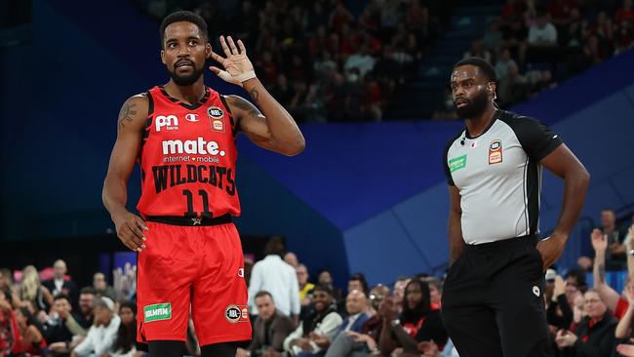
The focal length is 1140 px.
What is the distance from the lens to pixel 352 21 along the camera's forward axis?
2053 cm

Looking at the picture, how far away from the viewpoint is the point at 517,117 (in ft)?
19.2

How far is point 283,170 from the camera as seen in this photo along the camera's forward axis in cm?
1809

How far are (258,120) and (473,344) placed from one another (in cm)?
160

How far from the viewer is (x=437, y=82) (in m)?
18.8

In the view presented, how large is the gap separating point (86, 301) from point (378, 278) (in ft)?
15.0

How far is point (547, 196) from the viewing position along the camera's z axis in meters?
16.5

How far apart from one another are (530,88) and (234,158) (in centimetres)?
1226

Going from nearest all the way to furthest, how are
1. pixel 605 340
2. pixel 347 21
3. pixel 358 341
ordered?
pixel 605 340 → pixel 358 341 → pixel 347 21

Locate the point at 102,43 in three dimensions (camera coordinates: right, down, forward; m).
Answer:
(-3.83, -2.41, 20.30)

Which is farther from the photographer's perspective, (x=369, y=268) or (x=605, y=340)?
(x=369, y=268)

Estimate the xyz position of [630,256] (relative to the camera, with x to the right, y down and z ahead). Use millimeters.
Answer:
(2390, 591, 8656)

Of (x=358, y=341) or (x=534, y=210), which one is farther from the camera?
(x=358, y=341)

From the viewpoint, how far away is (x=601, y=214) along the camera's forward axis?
16047 mm

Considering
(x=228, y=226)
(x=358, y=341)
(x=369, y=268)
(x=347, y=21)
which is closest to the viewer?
(x=228, y=226)

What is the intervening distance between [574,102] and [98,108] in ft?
27.6

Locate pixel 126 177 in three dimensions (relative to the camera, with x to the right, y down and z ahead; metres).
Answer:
(-0.90, -0.01, 5.35)

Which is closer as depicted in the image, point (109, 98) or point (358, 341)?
point (358, 341)

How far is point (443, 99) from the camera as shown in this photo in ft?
59.7

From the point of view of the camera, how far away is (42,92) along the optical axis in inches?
833

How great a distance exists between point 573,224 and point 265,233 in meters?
12.8

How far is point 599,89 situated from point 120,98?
26.9ft

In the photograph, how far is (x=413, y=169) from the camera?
1748 centimetres
